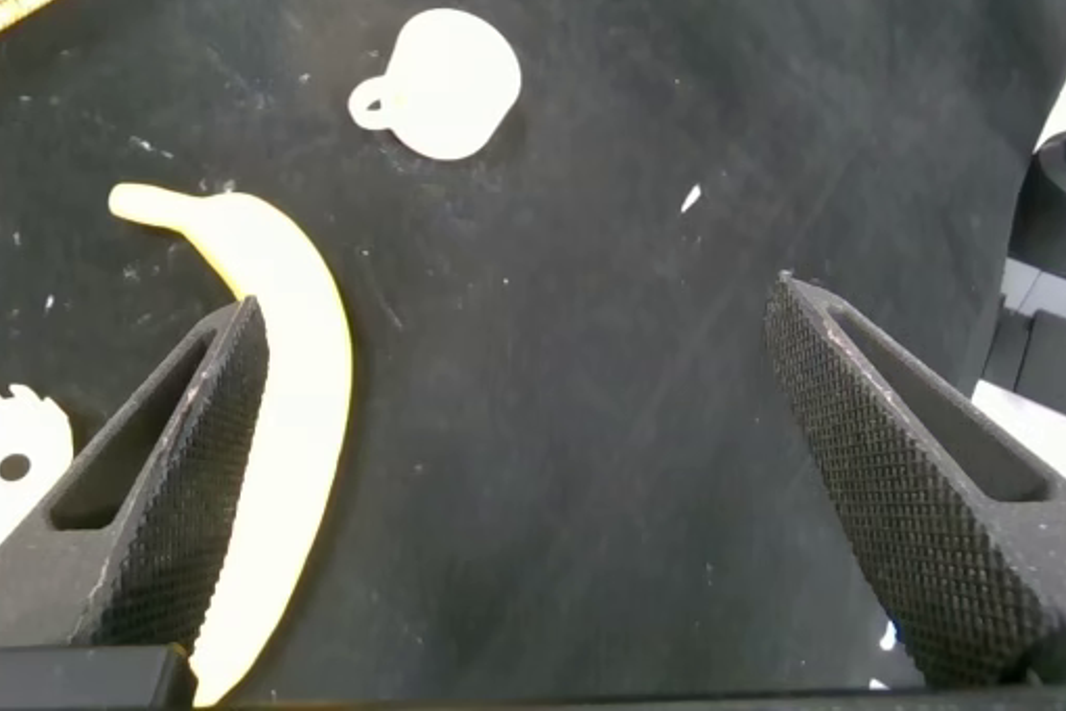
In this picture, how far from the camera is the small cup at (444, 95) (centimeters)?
~27.9 centimeters.
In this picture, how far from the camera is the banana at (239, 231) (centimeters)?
~24.5 centimeters.
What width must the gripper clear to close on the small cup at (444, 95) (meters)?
~0.053 meters.
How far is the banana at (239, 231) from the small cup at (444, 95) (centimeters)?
~10.2 centimeters.
